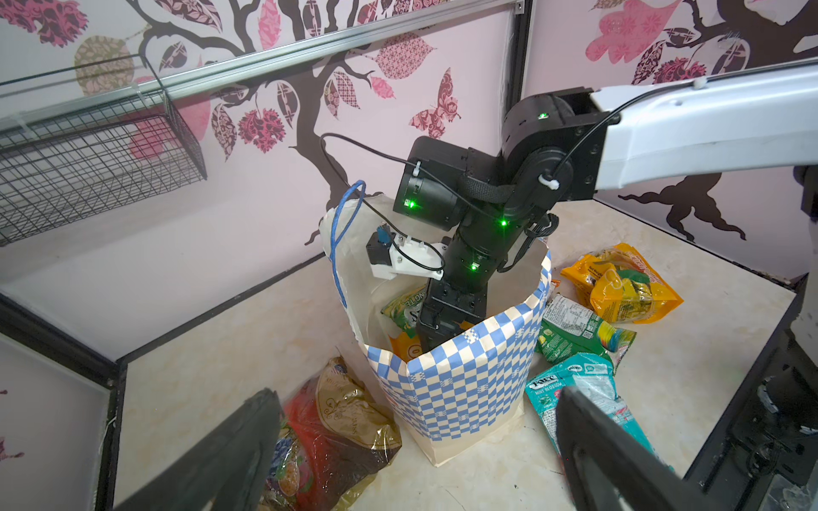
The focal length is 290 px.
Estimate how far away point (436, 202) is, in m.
0.257
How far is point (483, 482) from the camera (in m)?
0.393
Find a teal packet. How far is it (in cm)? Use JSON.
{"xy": [586, 371], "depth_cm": 43.6}
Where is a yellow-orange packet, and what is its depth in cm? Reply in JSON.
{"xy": [617, 282], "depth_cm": 48.4}
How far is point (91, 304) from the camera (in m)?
0.543
